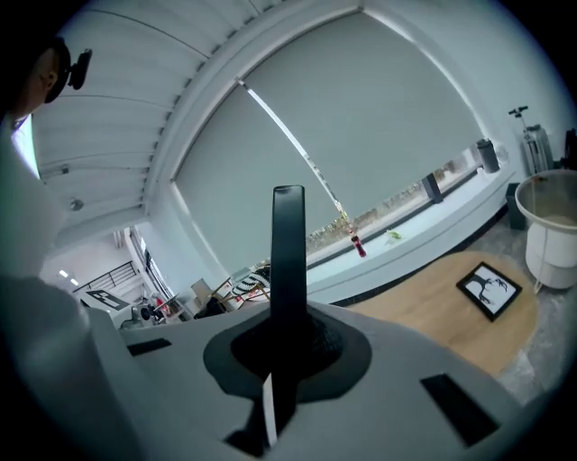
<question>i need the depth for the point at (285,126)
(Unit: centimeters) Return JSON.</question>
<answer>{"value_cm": 109.5}</answer>
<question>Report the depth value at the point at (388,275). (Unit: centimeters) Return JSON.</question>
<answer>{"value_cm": 98.4}</answer>
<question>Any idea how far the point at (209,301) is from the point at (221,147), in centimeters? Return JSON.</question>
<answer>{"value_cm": 217.5}</answer>
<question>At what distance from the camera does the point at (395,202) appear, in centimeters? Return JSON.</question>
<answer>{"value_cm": 113.8}</answer>
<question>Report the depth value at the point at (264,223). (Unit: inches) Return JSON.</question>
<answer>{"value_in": 58.7}</answer>
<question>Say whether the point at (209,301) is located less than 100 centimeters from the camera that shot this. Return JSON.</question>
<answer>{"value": false}</answer>
